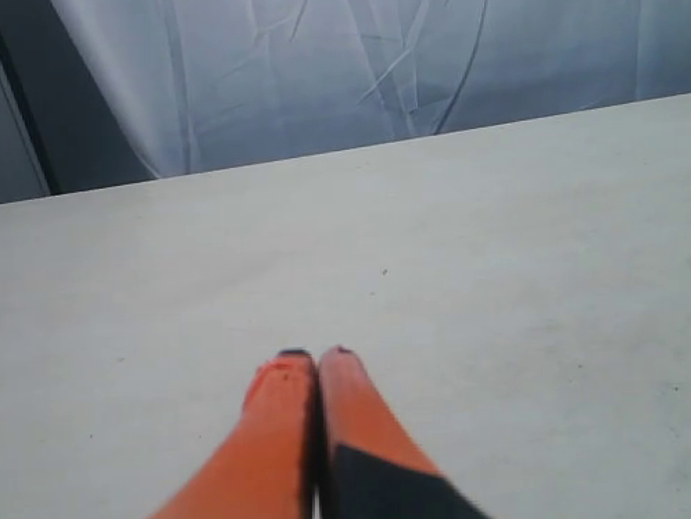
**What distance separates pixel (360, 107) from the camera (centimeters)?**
76.4 cm

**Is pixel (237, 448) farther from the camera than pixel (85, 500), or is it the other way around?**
Pixel (85, 500)

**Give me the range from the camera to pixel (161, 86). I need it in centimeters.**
70.7 cm

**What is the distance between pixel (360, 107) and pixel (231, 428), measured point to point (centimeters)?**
47.2 cm

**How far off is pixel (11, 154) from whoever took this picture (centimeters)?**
102.0 cm

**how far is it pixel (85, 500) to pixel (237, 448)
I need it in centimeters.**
30.4 cm

